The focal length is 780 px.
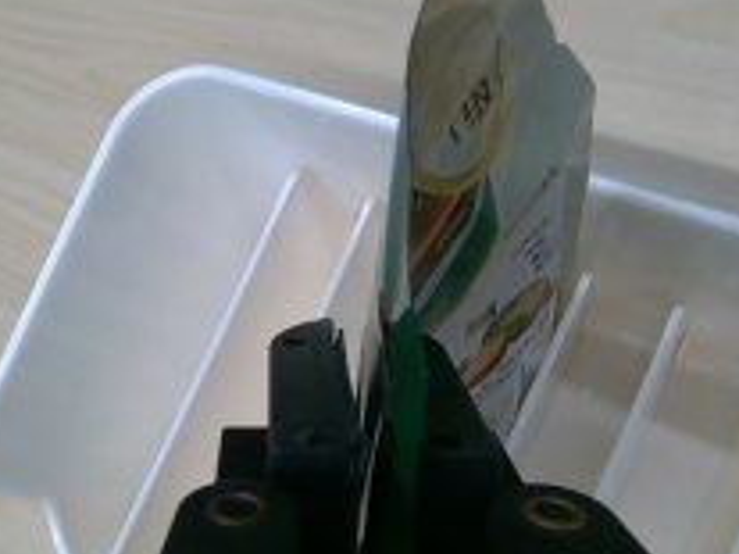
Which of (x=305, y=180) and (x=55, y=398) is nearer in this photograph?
(x=55, y=398)

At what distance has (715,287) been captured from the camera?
17.2cm

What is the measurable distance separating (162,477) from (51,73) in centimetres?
20.1

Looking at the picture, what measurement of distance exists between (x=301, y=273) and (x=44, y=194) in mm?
127

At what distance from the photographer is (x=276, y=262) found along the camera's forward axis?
0.264m

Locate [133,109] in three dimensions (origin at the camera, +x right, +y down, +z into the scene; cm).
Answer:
(-6.0, -4.2, 19.3)

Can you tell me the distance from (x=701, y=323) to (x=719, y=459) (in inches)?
1.97

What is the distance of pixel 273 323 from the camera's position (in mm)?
261

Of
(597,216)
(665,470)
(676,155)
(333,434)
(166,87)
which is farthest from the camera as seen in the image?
(676,155)

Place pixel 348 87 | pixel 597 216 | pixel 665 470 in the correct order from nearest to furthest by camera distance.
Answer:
pixel 597 216
pixel 665 470
pixel 348 87

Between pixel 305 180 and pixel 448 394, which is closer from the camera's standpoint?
pixel 448 394

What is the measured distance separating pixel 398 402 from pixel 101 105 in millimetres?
275

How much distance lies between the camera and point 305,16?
299 mm

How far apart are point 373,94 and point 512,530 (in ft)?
0.757

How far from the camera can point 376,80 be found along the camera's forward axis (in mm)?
284

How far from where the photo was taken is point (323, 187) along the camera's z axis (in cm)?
24.5

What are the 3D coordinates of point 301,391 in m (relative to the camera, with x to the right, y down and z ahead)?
(-0.008, 0.014, 0.091)

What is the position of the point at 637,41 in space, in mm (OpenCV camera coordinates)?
(83, -73, 261)

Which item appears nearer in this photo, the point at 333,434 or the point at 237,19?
the point at 333,434

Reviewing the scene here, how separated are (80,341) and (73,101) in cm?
15.9

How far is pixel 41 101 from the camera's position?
12.90 inches

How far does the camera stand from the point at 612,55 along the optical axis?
0.859 ft

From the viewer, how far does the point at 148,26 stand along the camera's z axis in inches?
12.63
